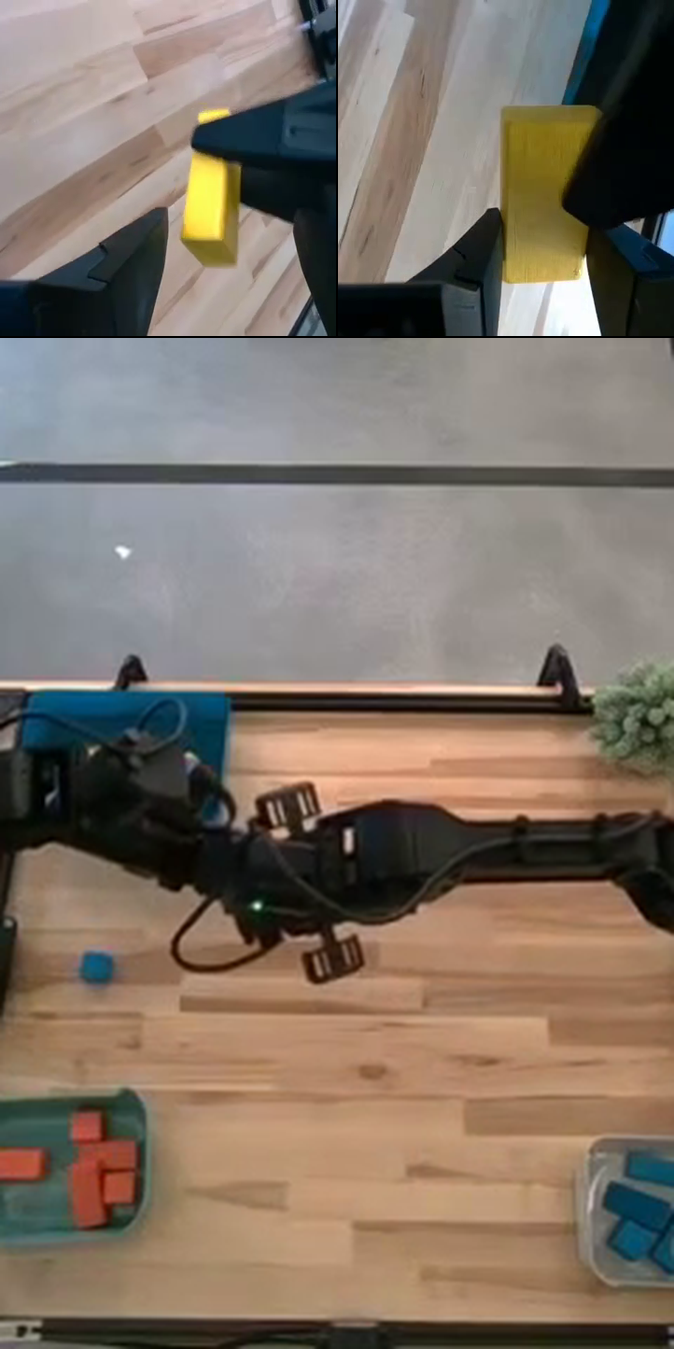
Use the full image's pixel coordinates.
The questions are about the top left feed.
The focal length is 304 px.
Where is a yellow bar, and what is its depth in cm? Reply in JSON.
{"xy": [212, 210], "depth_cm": 10.8}
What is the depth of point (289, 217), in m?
0.14
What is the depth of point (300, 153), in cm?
10.4
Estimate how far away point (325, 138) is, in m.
0.11
